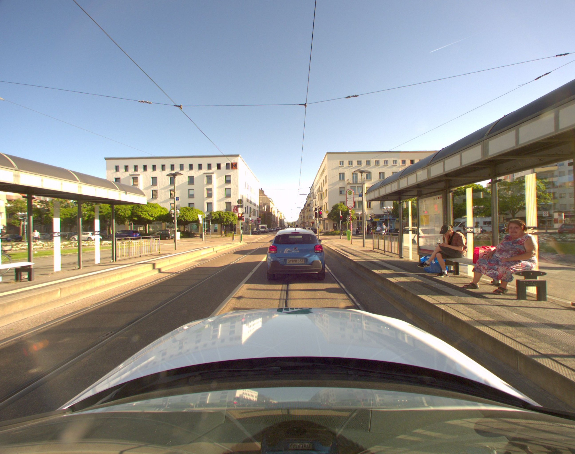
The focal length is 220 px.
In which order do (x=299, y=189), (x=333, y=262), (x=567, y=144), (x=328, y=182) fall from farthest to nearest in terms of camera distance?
(x=328, y=182), (x=299, y=189), (x=333, y=262), (x=567, y=144)

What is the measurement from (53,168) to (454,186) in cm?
1022

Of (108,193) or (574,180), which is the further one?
(108,193)

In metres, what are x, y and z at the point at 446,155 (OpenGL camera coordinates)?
(2.86, 1.28, -3.97)

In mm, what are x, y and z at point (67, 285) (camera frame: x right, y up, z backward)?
(-4966, -1320, -4776)

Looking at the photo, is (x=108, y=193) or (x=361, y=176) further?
(x=361, y=176)

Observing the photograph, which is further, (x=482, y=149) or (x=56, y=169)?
(x=56, y=169)

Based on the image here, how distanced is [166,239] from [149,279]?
34.1 meters

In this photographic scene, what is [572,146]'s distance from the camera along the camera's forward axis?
318cm

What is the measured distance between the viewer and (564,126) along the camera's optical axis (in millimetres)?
2249

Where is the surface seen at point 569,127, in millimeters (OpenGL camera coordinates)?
(2851, 991, -2204)

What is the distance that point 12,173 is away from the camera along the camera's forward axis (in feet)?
14.5

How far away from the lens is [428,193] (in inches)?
263

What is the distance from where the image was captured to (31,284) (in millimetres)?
5043

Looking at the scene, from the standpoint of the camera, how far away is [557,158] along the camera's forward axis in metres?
3.28

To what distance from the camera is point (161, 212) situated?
40.0 m

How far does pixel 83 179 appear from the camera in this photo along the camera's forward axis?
6054 millimetres

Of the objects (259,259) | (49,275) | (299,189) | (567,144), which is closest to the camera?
(567,144)

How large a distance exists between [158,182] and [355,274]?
177 feet

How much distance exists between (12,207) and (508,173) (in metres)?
72.7

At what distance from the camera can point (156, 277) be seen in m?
6.94

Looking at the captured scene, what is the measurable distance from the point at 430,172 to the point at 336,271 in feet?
13.3

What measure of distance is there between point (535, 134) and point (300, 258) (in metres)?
4.73
